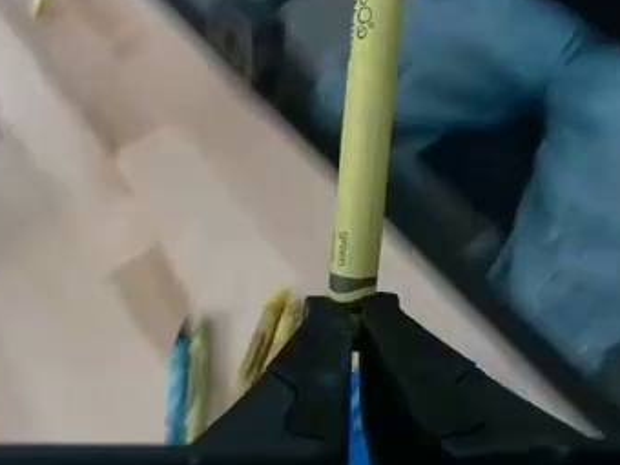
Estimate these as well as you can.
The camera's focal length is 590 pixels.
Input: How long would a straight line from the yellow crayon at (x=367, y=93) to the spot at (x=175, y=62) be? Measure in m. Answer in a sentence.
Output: The Euclidean distance from the yellow crayon at (x=367, y=93) to the spot at (x=175, y=62) measures 0.334 meters.
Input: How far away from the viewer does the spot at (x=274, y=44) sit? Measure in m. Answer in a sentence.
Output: The distance from the camera to the spot at (x=274, y=44) is 0.372 meters.
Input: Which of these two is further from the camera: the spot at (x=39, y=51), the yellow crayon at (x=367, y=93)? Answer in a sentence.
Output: Between the spot at (x=39, y=51) and the yellow crayon at (x=367, y=93), the object deeper in the scene is the spot at (x=39, y=51).
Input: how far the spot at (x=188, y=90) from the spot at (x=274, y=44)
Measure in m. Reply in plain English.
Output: Straight-line distance, the spot at (x=188, y=90) to the spot at (x=274, y=44): 0.065 meters.
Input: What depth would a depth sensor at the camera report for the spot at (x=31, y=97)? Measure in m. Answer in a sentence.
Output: Looking through the camera, the spot at (x=31, y=97) is about 0.389 meters away.
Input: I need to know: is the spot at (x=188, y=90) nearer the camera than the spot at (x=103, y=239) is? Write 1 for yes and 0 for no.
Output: 0
